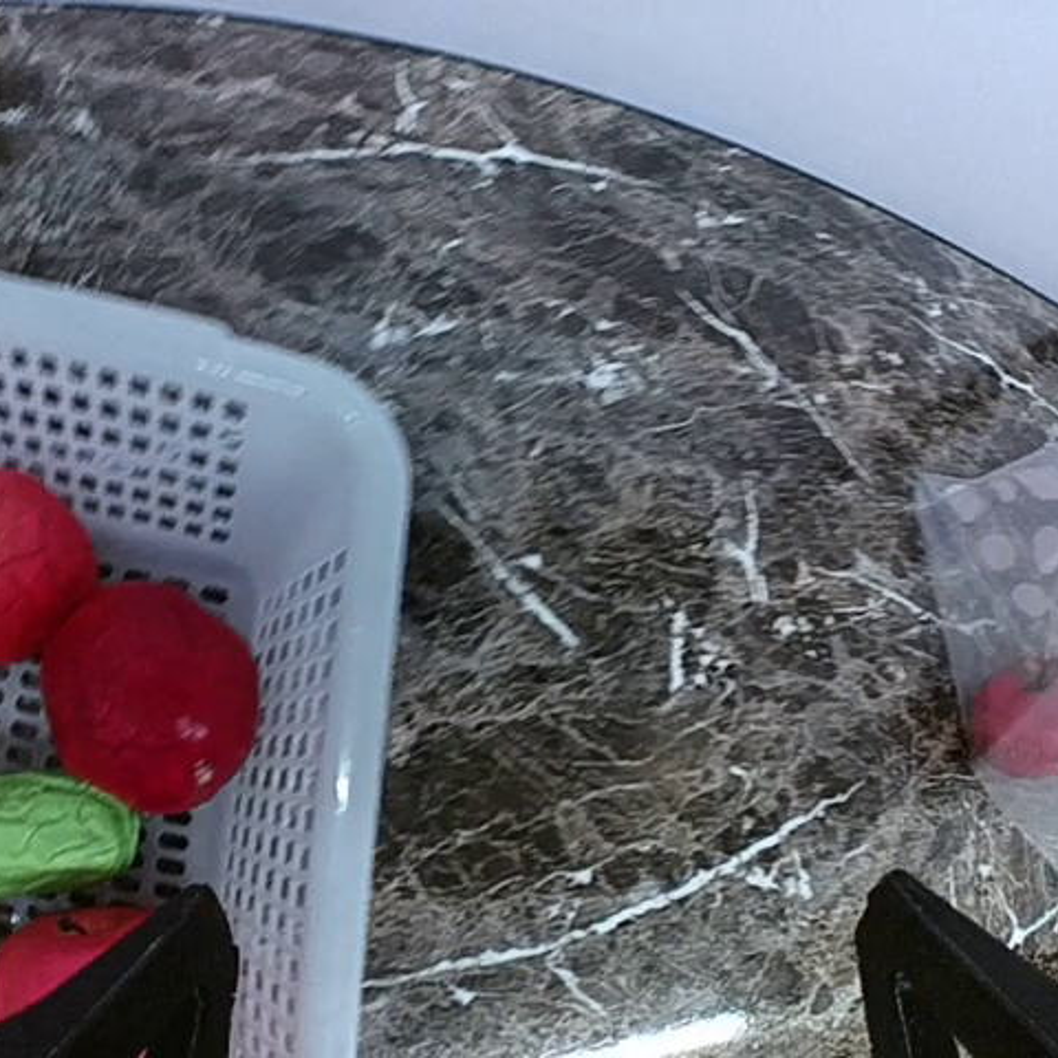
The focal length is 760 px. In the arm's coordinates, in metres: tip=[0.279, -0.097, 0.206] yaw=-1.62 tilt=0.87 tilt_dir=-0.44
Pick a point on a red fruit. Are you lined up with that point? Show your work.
Red fruit: at (146, 677)
Where the gripper would land if lowered vertically: (331, 850)
Gap right in the image ≈ -0.066 m
Gap up in the image ≈ 0.049 m
Image right, in the arm's axes = (cos(yaw), sin(yaw)) = (cos(-1.62), sin(-1.62)) = (-0.049, -0.999)
Image up, in the arm's axes = (-sin(yaw), cos(yaw)) = (0.999, -0.049)
Move = gap right · image right + gap up · image up = -0.066 · (-0.049, -0.999) + 0.049 · (0.999, -0.049) = (0.052, 0.064) m
Goal = tip + move = (0.279, -0.097) + (0.052, 0.064) = (0.331, -0.033) m
Distance to move = √(0.052² + 0.064²) = 0.082 m
Lined up (within 0.02 m)? 0.082 ≥ 0.02, so no
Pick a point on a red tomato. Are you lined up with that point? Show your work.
Red tomato: at (5, 549)
Where the gripper would land if lowered vertically: (331, 850)
Gap right in the image ≈ -0.118 m
Gap up in the image ≈ 0.083 m
Image right, in the arm's axes = (cos(yaw), sin(yaw)) = (cos(-1.62), sin(-1.62)) = (-0.049, -0.999)
Image up, in the arm's axes = (-sin(yaw), cos(yaw)) = (0.999, -0.049)
Move = gap right · image right + gap up · image up = -0.118 · (-0.049, -0.999) + 0.083 · (0.999, -0.049) = (0.089, 0.114) m
Goal = tip + move = (0.279, -0.097) + (0.089, 0.114) = (0.368, 0.017) m
Distance to move = √(0.089² + 0.114²) = 0.145 m
Lined up (within 0.02 m)? 0.145 ≥ 0.02, so no
